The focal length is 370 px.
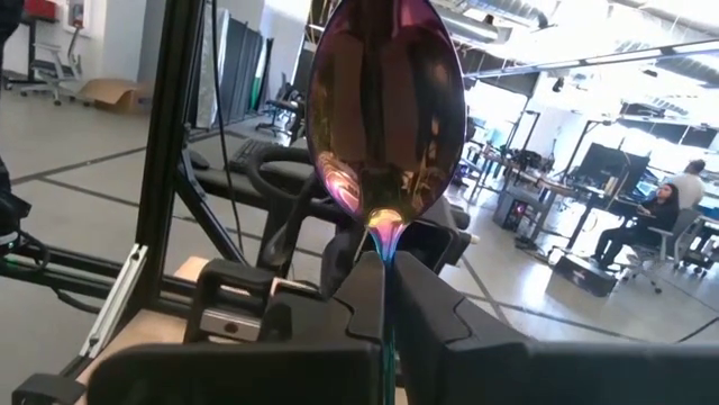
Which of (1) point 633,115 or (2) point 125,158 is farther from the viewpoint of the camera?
(1) point 633,115

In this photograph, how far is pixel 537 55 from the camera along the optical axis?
202.01 inches

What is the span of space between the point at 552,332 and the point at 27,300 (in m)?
3.195

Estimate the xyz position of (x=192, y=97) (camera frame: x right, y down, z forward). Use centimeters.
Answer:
(-22.2, -14.5, 49.1)

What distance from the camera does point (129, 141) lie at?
3946 mm

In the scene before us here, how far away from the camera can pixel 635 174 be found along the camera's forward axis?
3995mm

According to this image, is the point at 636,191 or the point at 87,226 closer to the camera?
the point at 87,226

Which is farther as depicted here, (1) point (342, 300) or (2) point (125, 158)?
(2) point (125, 158)

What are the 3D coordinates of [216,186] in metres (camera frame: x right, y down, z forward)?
(-0.392, -0.050, 1.015)

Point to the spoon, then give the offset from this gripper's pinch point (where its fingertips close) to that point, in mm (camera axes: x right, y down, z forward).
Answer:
[388, 113], offset (-1, -45, -2)

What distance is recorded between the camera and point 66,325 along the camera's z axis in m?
1.472

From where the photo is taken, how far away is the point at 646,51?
4363 mm

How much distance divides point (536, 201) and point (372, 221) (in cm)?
533.5

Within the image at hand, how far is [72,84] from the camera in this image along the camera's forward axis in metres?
4.695

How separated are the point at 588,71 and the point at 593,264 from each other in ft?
9.149

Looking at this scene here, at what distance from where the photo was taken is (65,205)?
2391mm

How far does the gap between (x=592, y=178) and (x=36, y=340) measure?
5.016 meters

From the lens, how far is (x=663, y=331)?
10.982 feet
